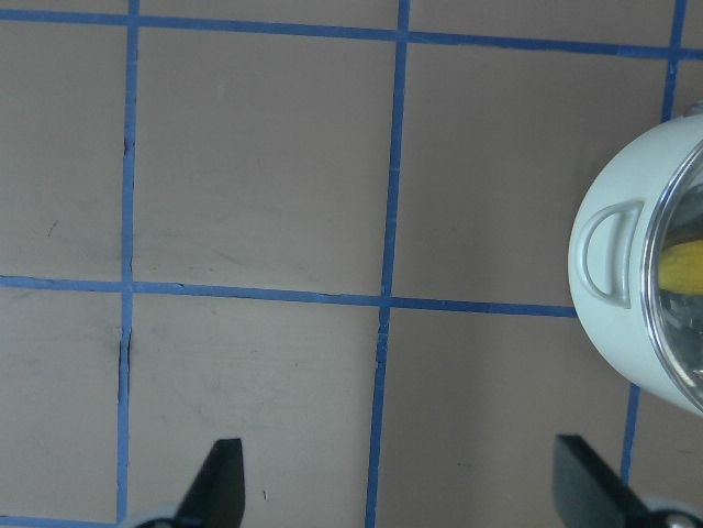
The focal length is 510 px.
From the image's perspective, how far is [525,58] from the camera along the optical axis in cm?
45.2

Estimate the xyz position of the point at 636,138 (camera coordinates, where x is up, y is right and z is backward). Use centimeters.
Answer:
(11.3, 25.3, -45.7)

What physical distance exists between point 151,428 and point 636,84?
548 millimetres

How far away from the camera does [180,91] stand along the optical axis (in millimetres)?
456

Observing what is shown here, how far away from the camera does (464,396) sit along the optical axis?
0.478m

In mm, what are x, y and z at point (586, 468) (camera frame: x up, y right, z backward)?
(-50, 57, -125)

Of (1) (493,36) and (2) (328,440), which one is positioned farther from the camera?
(2) (328,440)

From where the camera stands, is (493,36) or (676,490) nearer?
(493,36)

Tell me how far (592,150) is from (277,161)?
0.285 meters

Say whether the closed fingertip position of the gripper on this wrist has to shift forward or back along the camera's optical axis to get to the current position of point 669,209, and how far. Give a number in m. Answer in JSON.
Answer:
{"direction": "forward", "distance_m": 0.171}

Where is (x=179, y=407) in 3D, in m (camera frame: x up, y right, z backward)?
(-0.137, -0.167, -0.480)

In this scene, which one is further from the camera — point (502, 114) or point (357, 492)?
point (357, 492)

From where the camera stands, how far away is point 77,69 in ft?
1.490

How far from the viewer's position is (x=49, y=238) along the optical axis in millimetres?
467

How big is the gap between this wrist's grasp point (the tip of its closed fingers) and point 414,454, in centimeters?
34.8

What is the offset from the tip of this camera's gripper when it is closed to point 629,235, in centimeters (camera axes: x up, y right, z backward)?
(7.7, 17.4, -18.5)

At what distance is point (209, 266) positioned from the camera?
18.46 inches

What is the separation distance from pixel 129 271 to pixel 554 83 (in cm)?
42.2

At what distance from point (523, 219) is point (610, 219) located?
0.345ft

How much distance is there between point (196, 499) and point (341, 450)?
39.1 cm

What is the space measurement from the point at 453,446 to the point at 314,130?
0.321 m

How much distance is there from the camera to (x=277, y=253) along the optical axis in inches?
18.41

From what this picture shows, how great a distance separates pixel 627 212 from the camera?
1.150ft

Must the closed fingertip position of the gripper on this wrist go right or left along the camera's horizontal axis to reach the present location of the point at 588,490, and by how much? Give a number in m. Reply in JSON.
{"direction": "right", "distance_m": 0.044}

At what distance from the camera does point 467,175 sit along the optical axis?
1.513 feet
